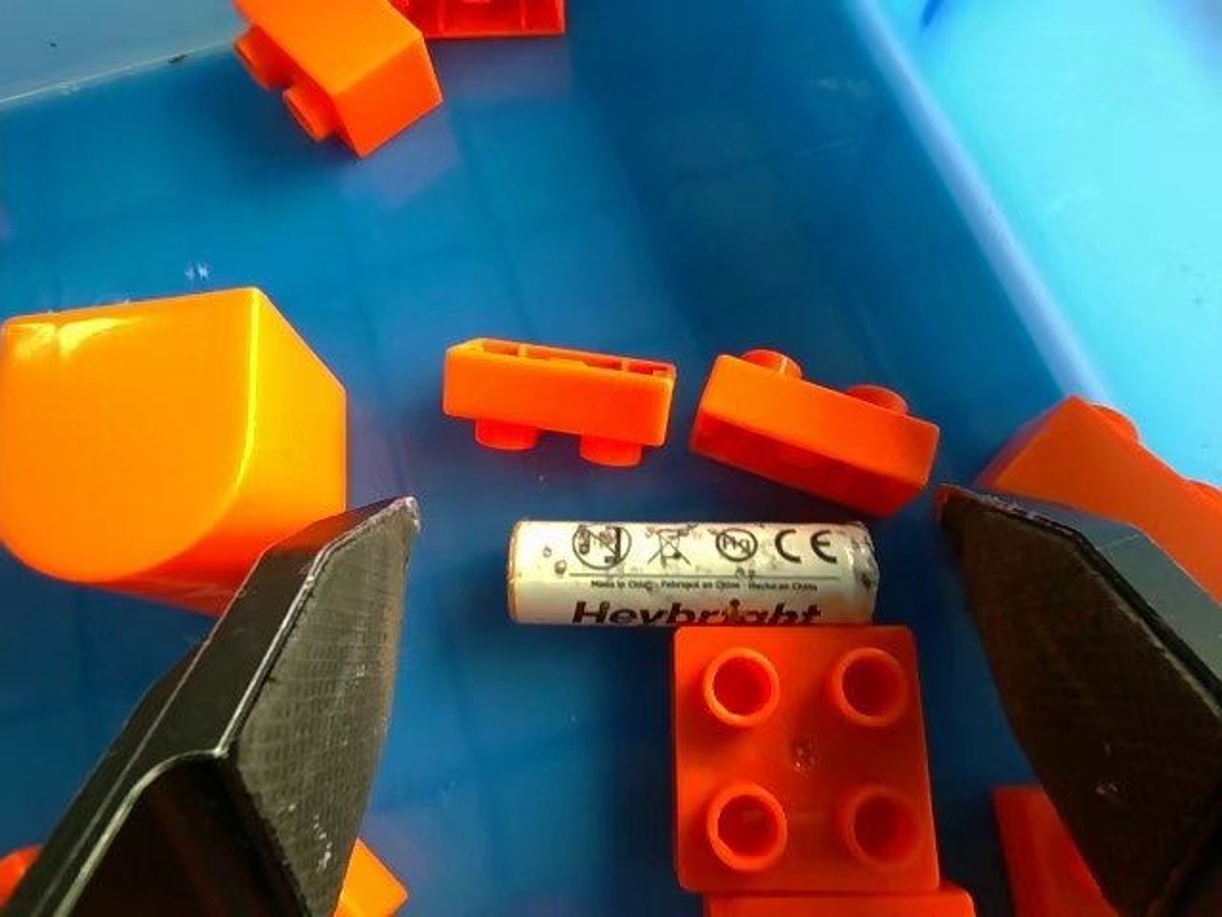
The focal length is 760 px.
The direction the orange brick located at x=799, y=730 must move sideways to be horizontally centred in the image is left.
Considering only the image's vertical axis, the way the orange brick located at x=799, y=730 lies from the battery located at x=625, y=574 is down.
